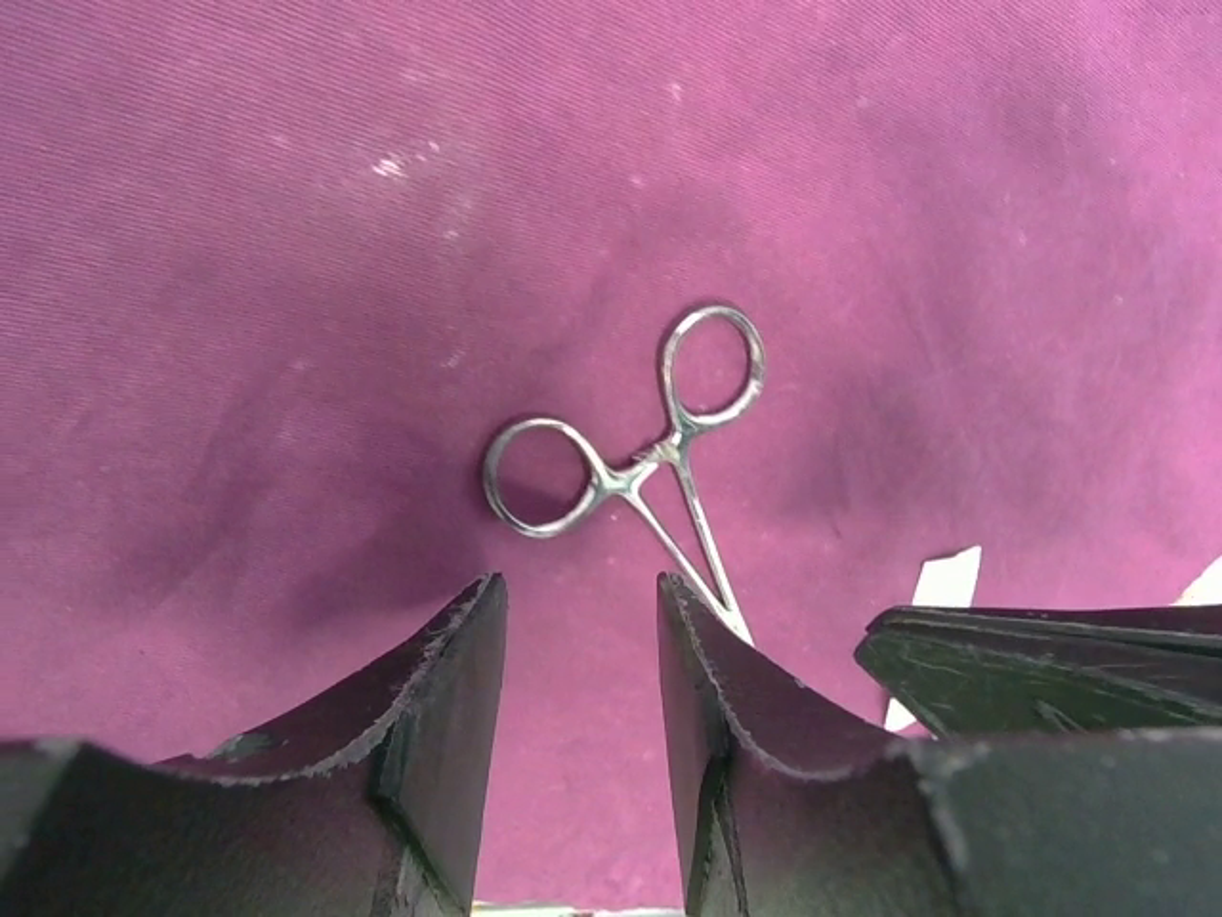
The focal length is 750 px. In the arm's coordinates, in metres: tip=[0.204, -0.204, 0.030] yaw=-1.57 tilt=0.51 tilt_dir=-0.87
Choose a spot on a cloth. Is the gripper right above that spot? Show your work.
Cloth: at (316, 239)
Going straight down, the gripper lands at: (553, 541)
Offset right in the image ≈ -0.037 m
Offset up in the image ≈ 0.068 m
Image right, in the arm's axes = (cos(yaw), sin(yaw)) = (cos(-1.57), sin(-1.57)) = (0.001, -1.000)
Image up, in the arm's axes = (-sin(yaw), cos(yaw)) = (1.000, 0.001)
Move = offset right · image right + offset up · image up = -0.037 · (0.001, -1.000) + 0.068 · (1.000, 0.001) = (0.068, 0.037) m
New position = tip + move = (0.204, -0.204) + (0.068, 0.037) = (0.272, -0.167) m
Distance to move = √(0.068² + 0.037²) = 0.077 m
Lined up (within 0.02 m)? 0.077 ≥ 0.02, so no
